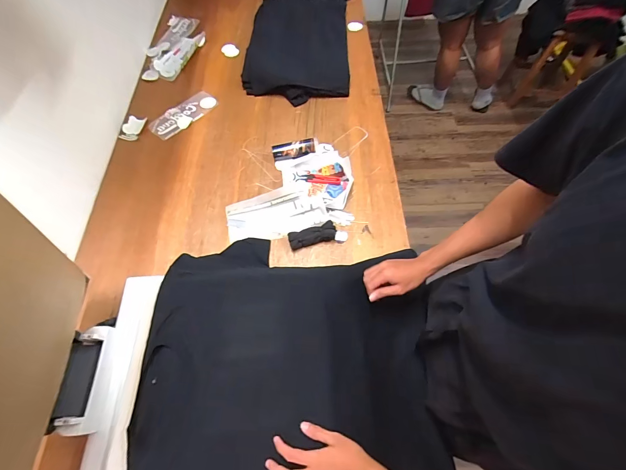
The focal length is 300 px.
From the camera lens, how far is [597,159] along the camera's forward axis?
0.259 m

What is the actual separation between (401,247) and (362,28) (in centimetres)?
99.6

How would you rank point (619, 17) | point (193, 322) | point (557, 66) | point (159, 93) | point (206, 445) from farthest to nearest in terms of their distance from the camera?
point (557, 66)
point (619, 17)
point (159, 93)
point (193, 322)
point (206, 445)

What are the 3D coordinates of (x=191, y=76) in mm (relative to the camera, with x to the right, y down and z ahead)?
(-469, -611, 1164)

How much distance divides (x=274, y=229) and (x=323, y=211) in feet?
0.467

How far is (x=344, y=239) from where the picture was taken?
32.14 inches

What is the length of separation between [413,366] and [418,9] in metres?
2.214

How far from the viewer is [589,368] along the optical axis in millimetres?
227

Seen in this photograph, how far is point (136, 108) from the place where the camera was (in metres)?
1.147

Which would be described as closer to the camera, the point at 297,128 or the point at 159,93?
the point at 297,128

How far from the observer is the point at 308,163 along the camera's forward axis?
906 millimetres

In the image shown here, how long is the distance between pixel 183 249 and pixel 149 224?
0.133 m

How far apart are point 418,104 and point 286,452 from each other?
2255mm

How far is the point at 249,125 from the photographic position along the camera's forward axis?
1.022 meters

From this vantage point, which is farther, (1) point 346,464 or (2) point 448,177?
(2) point 448,177

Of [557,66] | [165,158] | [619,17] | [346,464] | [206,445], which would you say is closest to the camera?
[346,464]

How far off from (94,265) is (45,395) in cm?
32.4

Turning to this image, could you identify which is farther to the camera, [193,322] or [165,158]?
[165,158]

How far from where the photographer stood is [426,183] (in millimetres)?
1857

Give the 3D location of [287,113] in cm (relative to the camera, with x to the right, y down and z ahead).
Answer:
(-8.7, -41.9, 103.7)

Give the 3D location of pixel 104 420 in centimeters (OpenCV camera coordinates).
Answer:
(-38.3, 34.0, 55.3)

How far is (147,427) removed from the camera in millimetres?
531

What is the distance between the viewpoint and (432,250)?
23.21 inches
